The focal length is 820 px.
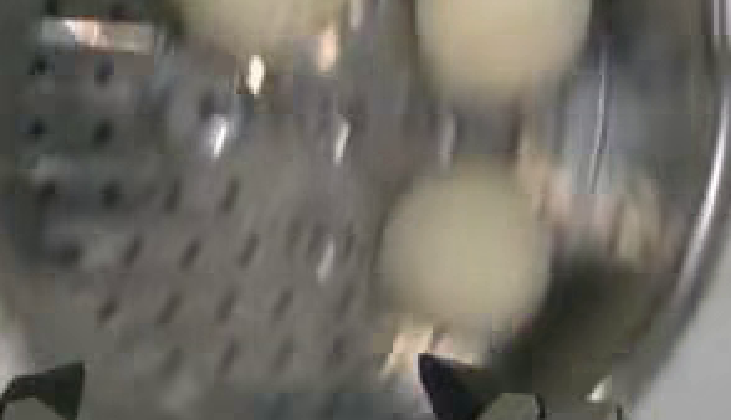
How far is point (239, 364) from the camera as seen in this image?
0.340 metres

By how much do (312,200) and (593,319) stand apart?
0.443 feet

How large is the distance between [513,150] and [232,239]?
13.5 centimetres

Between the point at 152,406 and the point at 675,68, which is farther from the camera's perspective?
the point at 675,68

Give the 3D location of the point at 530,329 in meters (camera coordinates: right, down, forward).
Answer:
(0.070, 0.052, 0.378)

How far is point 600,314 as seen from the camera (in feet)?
1.243

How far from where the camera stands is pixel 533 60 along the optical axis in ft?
1.154

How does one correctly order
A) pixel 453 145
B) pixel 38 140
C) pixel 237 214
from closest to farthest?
pixel 38 140, pixel 237 214, pixel 453 145

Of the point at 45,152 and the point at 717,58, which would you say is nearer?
the point at 45,152

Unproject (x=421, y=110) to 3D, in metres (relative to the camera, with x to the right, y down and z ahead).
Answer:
(0.022, -0.042, 0.357)

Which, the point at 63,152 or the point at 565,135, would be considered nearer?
the point at 63,152

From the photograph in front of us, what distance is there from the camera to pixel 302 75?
33.4cm

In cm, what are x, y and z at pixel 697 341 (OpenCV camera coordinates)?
(23.5, 9.5, 64.5)

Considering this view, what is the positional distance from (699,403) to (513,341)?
325mm

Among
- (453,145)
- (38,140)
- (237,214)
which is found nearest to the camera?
(38,140)

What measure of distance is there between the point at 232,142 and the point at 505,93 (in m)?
0.121

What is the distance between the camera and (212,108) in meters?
0.320

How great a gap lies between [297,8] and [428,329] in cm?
14.5

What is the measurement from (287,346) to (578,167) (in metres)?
0.154

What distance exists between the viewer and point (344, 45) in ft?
1.120

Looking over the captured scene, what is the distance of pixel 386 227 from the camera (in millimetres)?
352

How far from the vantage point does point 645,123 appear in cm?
38.0

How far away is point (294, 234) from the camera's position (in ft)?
1.119
